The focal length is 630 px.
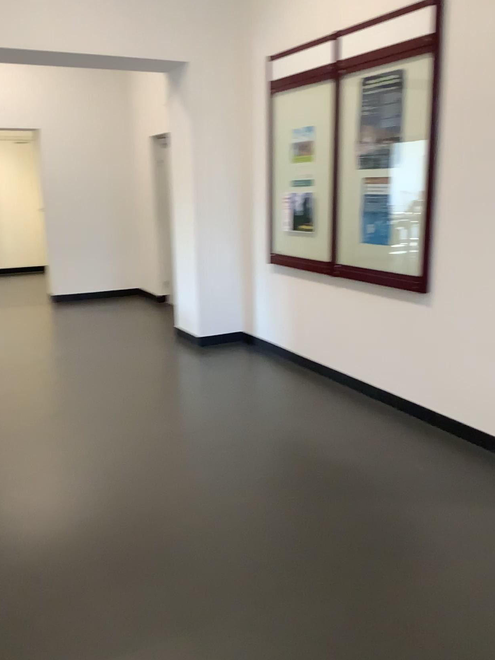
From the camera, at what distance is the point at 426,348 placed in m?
3.81

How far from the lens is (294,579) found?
7.74 ft

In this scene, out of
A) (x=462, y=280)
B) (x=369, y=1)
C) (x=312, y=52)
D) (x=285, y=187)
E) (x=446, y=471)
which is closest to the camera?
(x=446, y=471)

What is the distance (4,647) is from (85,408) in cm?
226

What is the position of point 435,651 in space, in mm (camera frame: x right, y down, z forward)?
(591, 1010, 1990)

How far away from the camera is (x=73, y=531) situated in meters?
2.71

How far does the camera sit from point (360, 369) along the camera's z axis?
14.4 feet

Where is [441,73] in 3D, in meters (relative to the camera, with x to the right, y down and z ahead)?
(1.05, -1.39, 3.45)

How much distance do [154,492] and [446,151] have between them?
2.37m

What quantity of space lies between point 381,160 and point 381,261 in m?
0.63

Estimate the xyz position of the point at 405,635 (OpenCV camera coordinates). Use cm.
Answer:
(51, 99, 206)

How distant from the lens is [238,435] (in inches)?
147

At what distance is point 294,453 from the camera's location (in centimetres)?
347

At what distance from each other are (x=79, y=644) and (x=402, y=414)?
2.55 metres

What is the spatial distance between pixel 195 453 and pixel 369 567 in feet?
4.31

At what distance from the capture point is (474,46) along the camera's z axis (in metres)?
3.23

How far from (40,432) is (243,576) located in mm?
1912

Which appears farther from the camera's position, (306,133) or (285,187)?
(285,187)

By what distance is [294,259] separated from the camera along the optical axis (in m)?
4.90

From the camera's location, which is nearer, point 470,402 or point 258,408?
point 470,402

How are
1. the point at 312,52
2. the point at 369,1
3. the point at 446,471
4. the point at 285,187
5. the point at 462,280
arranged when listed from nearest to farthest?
the point at 446,471 → the point at 462,280 → the point at 369,1 → the point at 312,52 → the point at 285,187

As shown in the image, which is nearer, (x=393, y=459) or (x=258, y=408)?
(x=393, y=459)

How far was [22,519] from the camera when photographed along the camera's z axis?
2.82 metres
